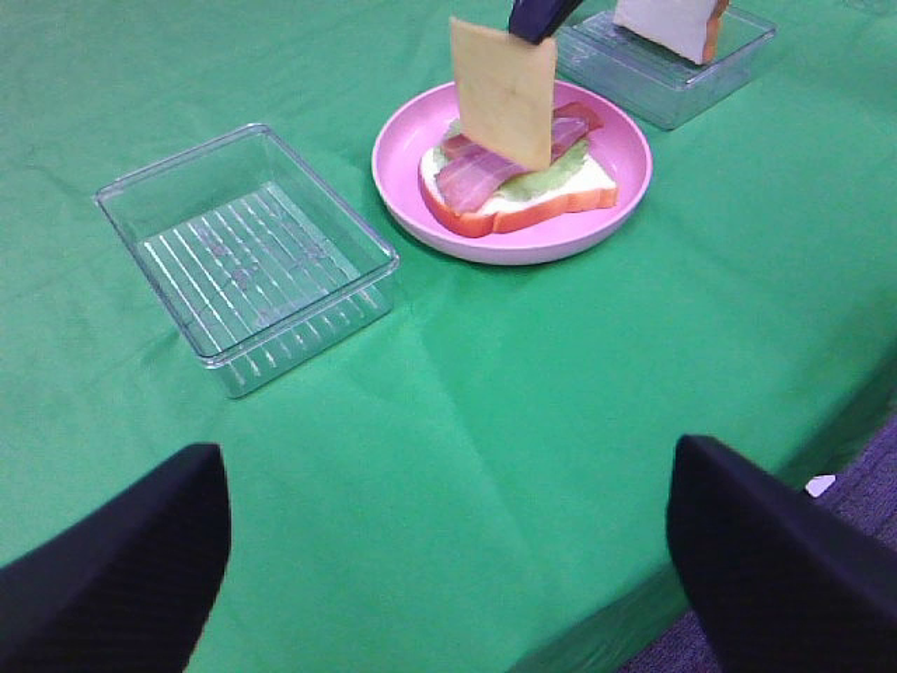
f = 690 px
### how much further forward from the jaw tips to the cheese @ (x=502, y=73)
~38.4cm

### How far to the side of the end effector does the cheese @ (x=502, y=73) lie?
right by 4.3cm

